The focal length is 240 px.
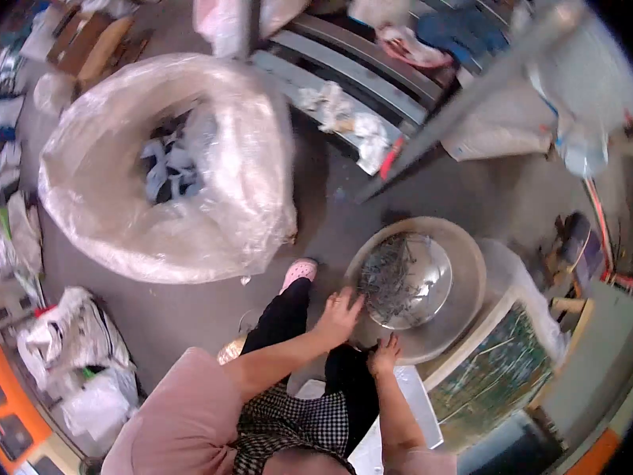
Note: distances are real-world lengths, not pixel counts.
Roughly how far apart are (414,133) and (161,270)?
72.0 cm

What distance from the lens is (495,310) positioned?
0.669m

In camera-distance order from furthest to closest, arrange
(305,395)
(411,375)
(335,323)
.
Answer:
(305,395) > (411,375) > (335,323)

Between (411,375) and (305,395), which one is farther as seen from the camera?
(305,395)

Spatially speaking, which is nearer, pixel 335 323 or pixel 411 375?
pixel 335 323

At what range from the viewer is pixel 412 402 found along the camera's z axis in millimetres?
653

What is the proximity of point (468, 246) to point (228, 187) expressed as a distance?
801mm

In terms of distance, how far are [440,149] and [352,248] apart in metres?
0.547

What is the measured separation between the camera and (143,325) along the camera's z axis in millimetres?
1062

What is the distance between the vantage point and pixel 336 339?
1.518 feet

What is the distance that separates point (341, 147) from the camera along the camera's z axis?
86.3cm

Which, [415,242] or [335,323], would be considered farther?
[415,242]

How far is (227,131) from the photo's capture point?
473 millimetres

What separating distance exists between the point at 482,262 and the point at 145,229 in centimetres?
108.8

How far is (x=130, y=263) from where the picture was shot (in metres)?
0.466

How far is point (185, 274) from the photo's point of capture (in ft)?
1.746

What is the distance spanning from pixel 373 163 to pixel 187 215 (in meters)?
0.504

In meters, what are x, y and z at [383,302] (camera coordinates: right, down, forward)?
(0.266, 0.256, 0.915)

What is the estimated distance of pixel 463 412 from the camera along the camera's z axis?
0.768m

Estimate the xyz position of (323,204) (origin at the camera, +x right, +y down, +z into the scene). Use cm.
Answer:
(2.5, -12.4, 91.5)

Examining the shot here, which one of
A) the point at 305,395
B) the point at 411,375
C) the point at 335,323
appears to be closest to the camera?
the point at 335,323

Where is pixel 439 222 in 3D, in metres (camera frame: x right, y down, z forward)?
(0.439, -0.054, 0.789)

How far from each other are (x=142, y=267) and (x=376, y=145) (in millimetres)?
642
